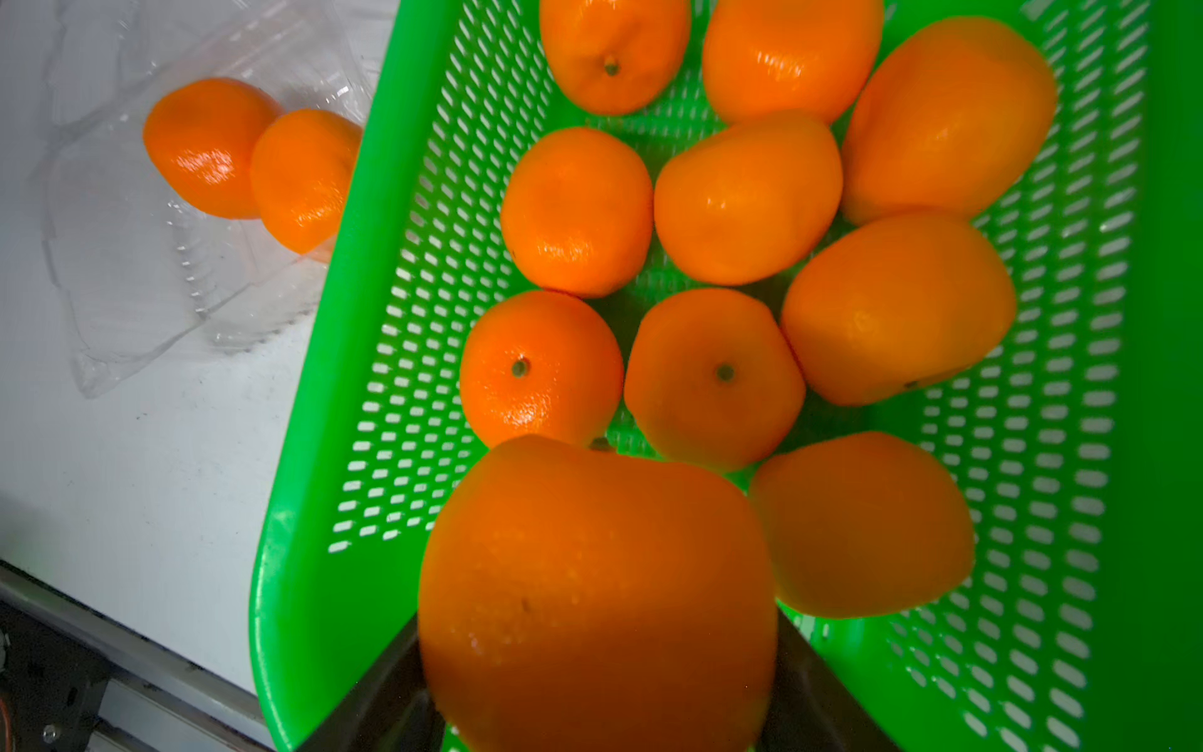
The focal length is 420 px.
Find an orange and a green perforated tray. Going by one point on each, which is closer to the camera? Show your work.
Orange: pixel (599, 609), depth ≈ 6.5 cm
Green perforated tray: pixel (1054, 659), depth ≈ 12.0 cm
Depths: 6.5 < 12.0
Closer to the camera: orange
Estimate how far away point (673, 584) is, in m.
0.067
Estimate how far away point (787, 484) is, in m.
0.152
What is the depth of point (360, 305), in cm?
15.7
